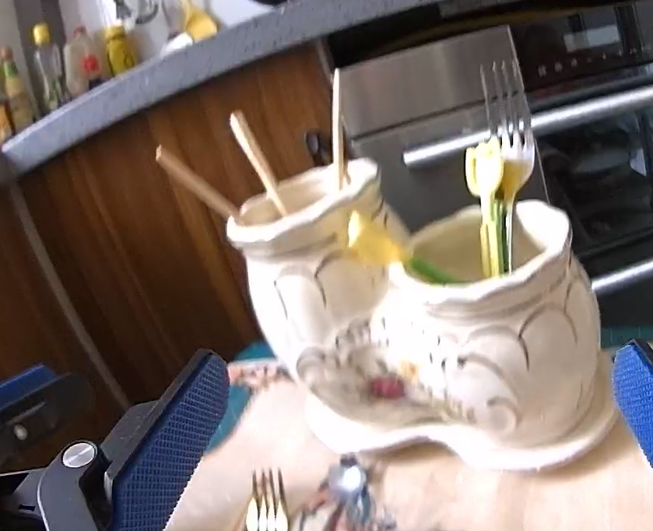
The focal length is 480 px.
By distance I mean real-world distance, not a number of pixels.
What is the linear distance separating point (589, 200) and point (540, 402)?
0.410 meters

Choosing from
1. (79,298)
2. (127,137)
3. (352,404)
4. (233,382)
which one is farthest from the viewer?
(79,298)

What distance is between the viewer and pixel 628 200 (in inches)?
19.34

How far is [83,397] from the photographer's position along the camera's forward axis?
17.7cm

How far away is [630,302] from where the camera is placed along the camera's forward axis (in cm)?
54.0

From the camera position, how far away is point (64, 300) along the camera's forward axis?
2.071 feet

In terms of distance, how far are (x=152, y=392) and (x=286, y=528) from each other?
0.511 m

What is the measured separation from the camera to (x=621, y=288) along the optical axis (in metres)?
0.488

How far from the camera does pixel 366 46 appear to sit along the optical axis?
50.8 cm

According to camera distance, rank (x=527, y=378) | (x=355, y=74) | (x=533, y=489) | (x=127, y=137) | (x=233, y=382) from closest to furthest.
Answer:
(x=527, y=378), (x=533, y=489), (x=233, y=382), (x=355, y=74), (x=127, y=137)

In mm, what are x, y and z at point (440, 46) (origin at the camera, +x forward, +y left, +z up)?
(448, -113, 226)

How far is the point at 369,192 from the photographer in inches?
8.33

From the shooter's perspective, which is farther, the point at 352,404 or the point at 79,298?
the point at 79,298

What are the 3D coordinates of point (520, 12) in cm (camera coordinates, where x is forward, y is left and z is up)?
(48.4, -22.4, 30.5)

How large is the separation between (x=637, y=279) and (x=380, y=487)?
0.425 metres

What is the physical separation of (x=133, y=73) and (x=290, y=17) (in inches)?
7.32

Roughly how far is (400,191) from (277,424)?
29.6cm

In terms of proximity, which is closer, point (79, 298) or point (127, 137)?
point (127, 137)

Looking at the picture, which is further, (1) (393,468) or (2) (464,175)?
(2) (464,175)

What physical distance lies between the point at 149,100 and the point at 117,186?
0.128 metres

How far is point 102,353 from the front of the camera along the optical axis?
670 mm

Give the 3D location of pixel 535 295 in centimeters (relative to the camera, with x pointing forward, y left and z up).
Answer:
(16.6, -7.7, -1.2)

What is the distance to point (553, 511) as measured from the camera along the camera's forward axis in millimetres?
182
